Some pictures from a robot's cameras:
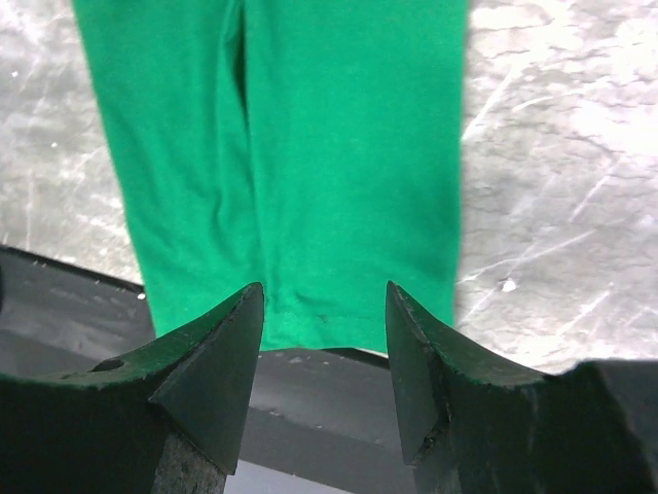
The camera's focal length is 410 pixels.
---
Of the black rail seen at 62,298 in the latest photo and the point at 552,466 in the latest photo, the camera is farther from the black rail seen at 62,298 in the latest photo.
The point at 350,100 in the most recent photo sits 21.9 cm from the camera.
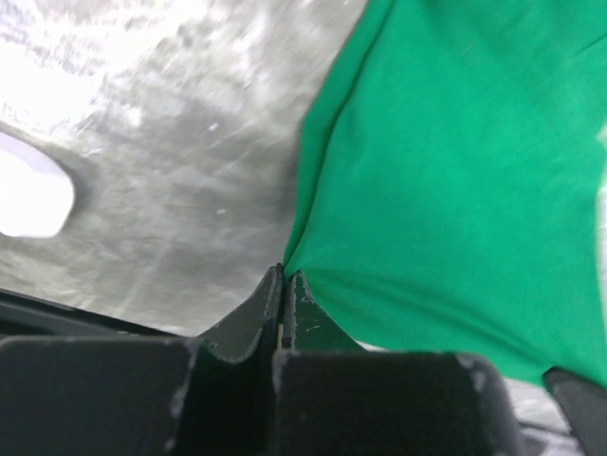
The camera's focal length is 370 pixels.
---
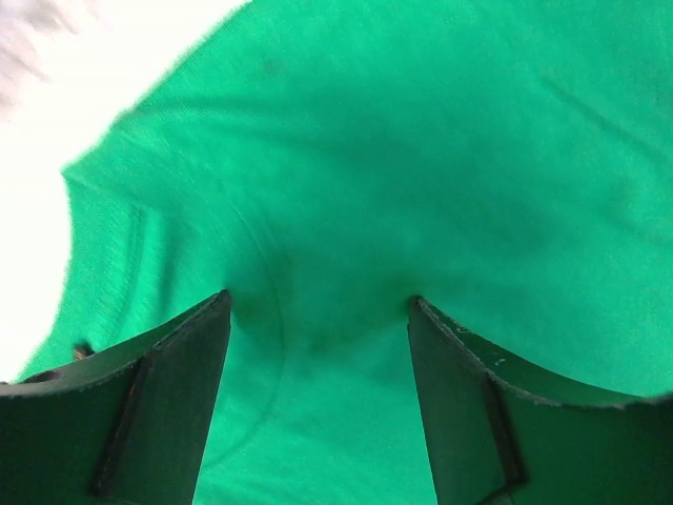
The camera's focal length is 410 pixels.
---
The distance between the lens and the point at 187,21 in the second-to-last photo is 15.4 cm.
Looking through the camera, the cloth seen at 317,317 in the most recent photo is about 15.5 cm away.
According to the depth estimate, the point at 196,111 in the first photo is 23.0 cm from the camera.
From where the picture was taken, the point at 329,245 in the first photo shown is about 24.7 cm away.
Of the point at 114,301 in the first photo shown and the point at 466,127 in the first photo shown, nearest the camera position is the point at 466,127 in the first photo shown.
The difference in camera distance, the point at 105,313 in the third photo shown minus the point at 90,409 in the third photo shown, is 9.3 cm.
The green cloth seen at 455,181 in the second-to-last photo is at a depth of 22.7 cm.
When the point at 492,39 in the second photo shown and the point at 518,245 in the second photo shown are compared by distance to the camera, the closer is the point at 492,39 in the second photo shown.
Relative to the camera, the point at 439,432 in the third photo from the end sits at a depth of 7.2 cm.
